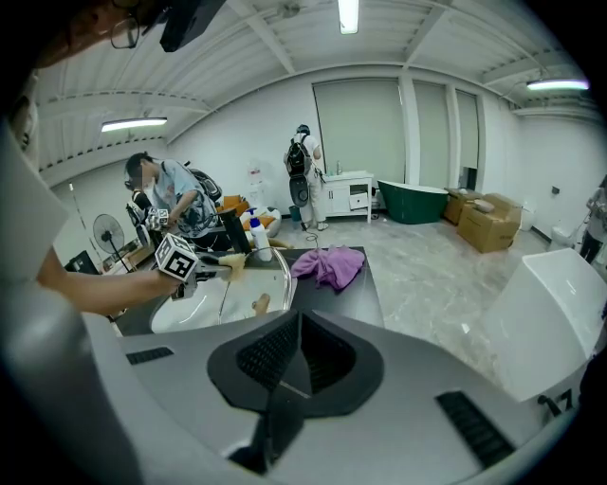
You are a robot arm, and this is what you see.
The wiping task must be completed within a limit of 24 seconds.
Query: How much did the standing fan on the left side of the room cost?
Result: The price of the fan cannot be determined from the photo.
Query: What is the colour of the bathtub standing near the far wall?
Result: Dark green
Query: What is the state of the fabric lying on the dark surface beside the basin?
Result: The fabric is crumpled in a loose heap.
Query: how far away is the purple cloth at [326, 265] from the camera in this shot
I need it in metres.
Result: Close to 0.33 meters.
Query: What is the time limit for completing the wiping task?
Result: 24 seconds
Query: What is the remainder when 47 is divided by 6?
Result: The remainder when 47 is divided by 6 is 5.
